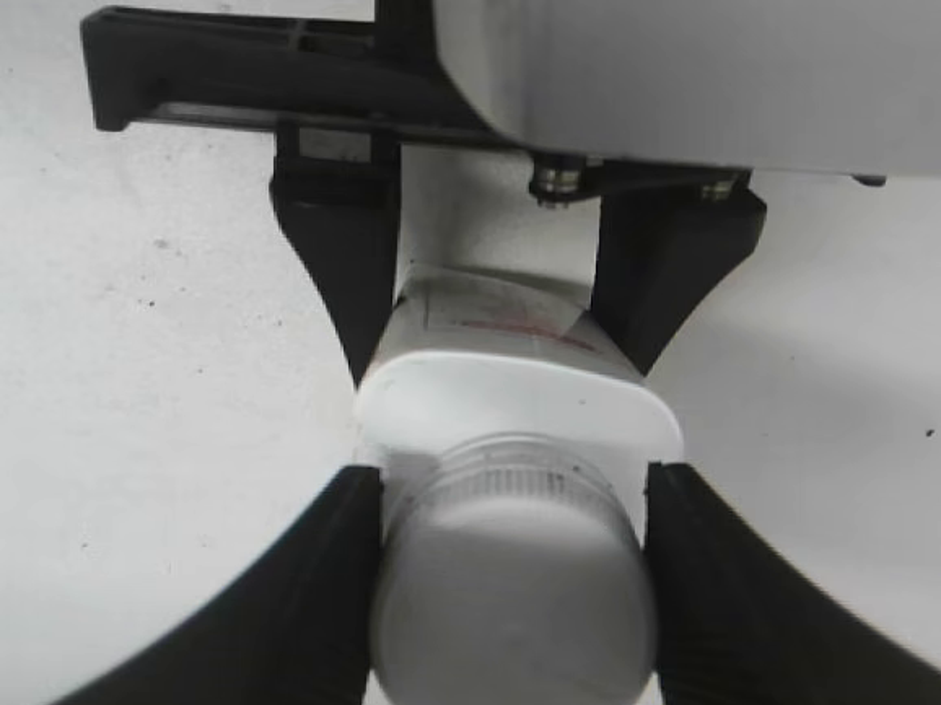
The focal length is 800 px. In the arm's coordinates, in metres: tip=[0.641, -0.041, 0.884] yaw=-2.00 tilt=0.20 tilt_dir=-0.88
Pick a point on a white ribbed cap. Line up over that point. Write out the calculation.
White ribbed cap: at (512, 626)
Where the gripper would land: (517, 528)
Gap right in the image ≈ -0.002 m
Gap up in the image ≈ -0.004 m
Image right, in the arm's axes = (cos(yaw), sin(yaw)) = (cos(-2.00), sin(-2.00)) = (-0.416, -0.909)
Image up, in the arm's axes = (-sin(yaw), cos(yaw)) = (0.909, -0.416)
Move = gap right × image right + gap up × image up = -0.002 × (-0.416, -0.909) + (-0.004) × (0.909, -0.416) = (-0.003, 0.003) m
Target = tip + move = (0.641, -0.041) + (-0.003, 0.003) = (0.638, -0.038) m
Distance to move = √((-0.003)² + 0.003²) = 0.004 m
Lined up before the move (within 0.02 m)? 0.004 < 0.02, so yes
